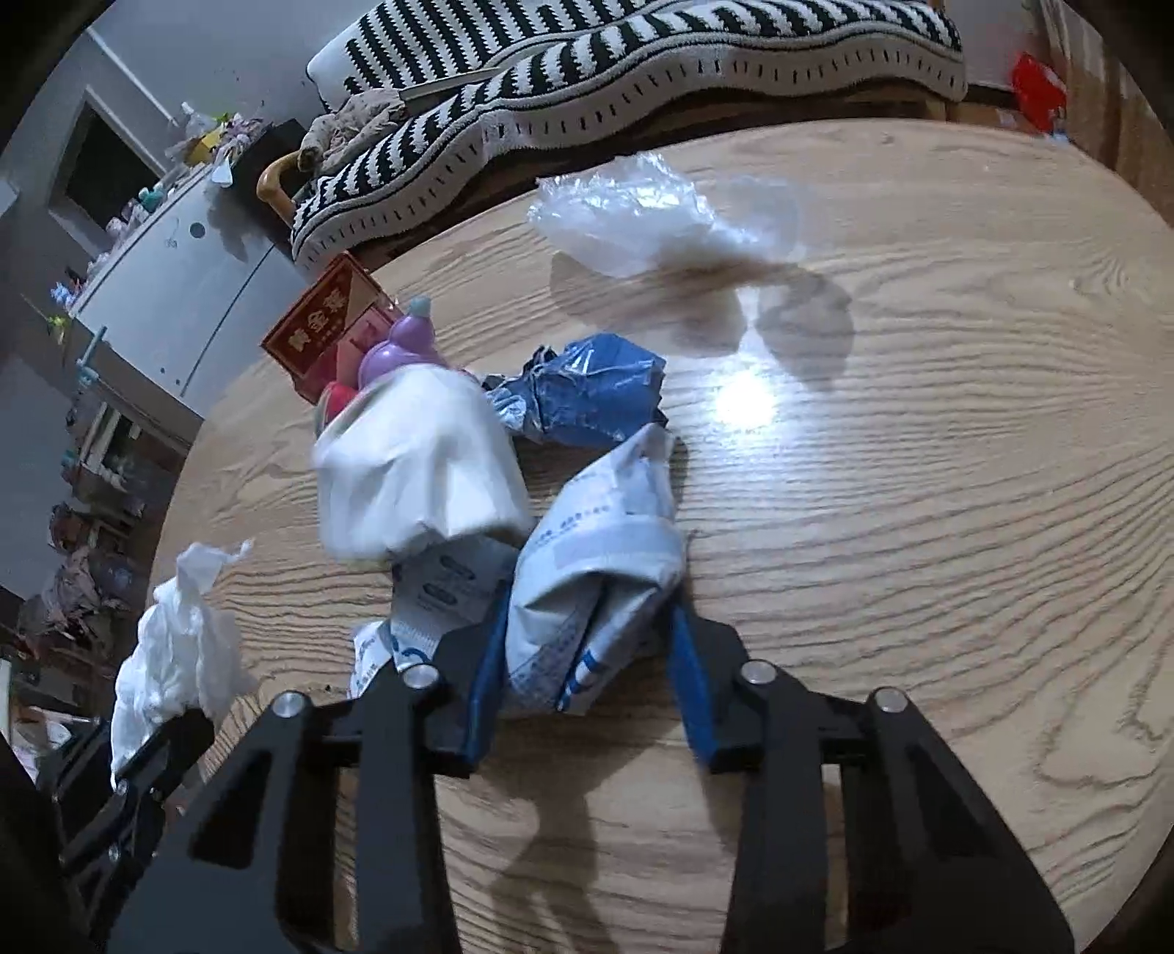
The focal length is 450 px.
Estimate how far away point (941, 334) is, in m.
0.131
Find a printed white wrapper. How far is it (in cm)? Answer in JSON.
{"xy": [595, 588], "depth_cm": 9.9}
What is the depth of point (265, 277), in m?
1.104
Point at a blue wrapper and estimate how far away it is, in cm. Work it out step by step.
Pixel: (588, 397)
Endpoints: (566, 344), (590, 448)
Apparent span = √((590 − 566)² + (448 − 344)²) = 107 px
True span ≈ 3.5 cm
Depth = focal length × true span / apparent span = 450 × 3.5 / 107 = 14.7 cm
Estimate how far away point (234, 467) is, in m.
0.333
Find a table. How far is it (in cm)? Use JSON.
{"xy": [918, 478], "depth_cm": 11.7}
